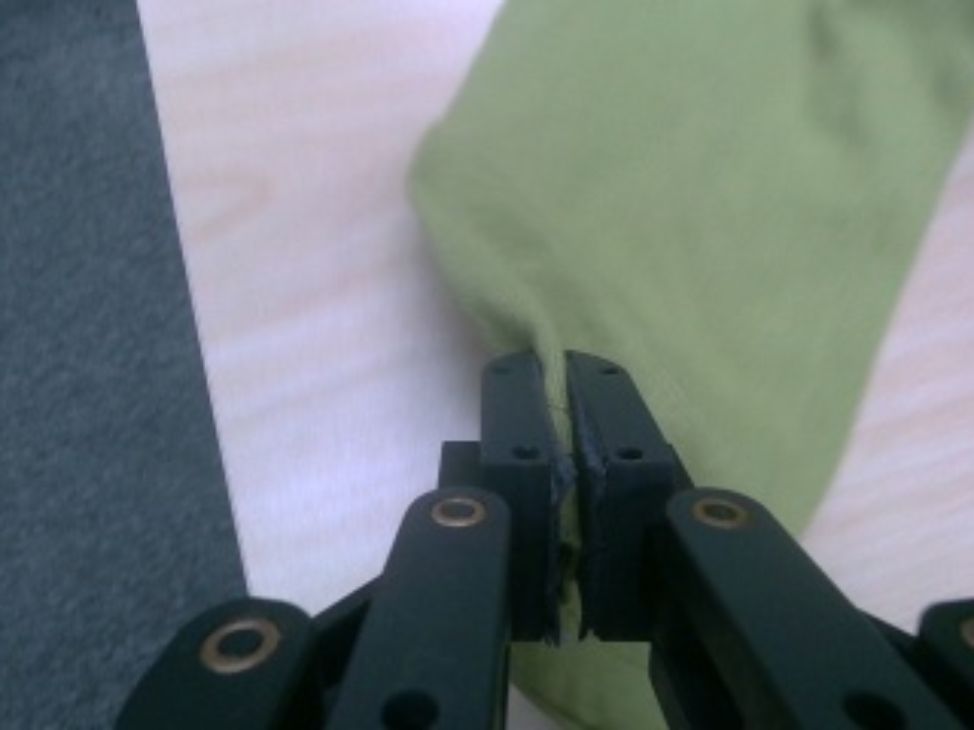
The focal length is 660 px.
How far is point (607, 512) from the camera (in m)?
0.079
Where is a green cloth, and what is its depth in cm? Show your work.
Position in the image: (686, 156)
Opposite edges: (465, 81), (910, 265)
Size in pixels = √((910 - 465)² + (265 - 81)²) = 482 px
True size ≈ 11.8 cm
Distance = focal length × true size / size in pixels = 660 × 11.8 / 482 = 16.2 cm
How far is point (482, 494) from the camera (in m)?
0.075
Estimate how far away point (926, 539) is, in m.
0.131
